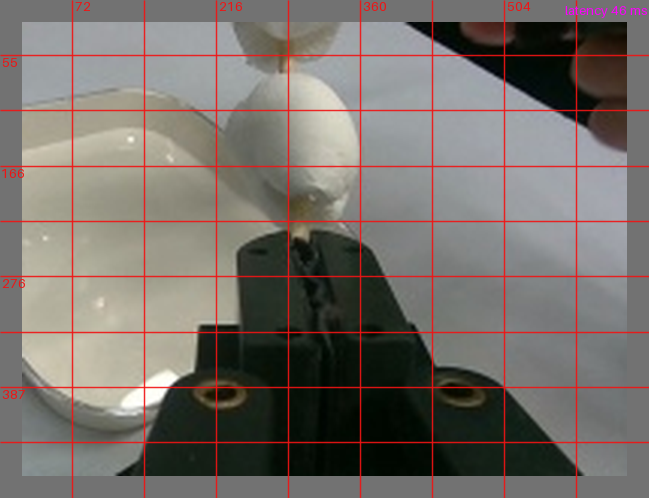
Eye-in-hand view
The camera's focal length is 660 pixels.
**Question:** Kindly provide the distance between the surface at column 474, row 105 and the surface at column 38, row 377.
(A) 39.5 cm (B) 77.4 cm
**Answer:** A

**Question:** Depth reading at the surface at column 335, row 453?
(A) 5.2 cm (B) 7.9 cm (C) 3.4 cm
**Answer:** B

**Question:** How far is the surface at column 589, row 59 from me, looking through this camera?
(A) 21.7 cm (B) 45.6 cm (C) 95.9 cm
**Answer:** A

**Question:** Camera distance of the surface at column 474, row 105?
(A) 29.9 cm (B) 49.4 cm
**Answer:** B

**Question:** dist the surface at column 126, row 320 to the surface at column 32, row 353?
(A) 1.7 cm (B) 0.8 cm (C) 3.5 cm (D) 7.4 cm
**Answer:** C

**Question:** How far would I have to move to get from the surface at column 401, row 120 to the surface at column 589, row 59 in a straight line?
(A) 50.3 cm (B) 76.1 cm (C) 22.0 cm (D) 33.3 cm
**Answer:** C

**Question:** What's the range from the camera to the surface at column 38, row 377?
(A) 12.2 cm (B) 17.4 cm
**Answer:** B

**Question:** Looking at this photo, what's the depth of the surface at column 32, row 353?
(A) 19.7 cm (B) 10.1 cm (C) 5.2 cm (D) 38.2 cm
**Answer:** A

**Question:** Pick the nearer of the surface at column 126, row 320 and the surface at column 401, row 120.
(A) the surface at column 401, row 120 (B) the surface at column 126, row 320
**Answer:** B

